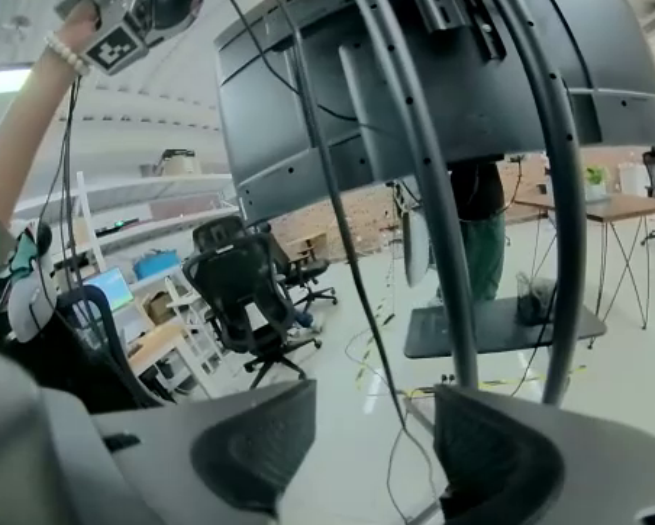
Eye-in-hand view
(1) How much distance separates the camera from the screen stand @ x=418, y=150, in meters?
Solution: 0.272 m
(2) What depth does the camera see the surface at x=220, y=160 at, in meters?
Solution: 3.464 m
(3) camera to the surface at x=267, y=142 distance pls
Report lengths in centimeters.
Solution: 53.2 cm
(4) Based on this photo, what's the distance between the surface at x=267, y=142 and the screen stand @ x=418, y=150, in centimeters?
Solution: 40.9 cm
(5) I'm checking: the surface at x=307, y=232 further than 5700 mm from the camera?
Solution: no
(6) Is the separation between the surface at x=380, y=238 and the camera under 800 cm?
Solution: yes
